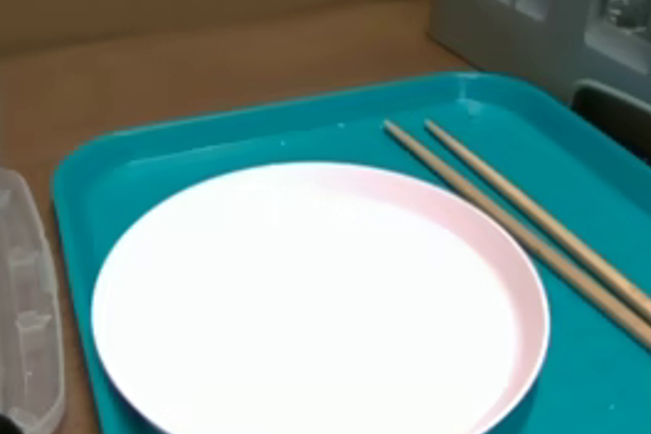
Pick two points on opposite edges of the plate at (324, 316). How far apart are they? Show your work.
Real size ≈ 18.2 cm
Opposite edges: (92, 325), (548, 325)
Size in pixels = 548 - 92 = 456 px
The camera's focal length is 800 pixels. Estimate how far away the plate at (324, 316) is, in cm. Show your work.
Distance from the camera = focal length * real size / size in pixels = 800 * 18.2 / 456 = 31.9 cm
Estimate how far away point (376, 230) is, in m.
0.39
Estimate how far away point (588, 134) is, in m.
0.46
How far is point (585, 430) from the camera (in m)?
0.30
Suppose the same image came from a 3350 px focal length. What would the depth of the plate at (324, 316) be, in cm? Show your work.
Distance from the camera = focal length * real size / size in pixels = 3350 * 18.2 / 456 = 133.7 cm
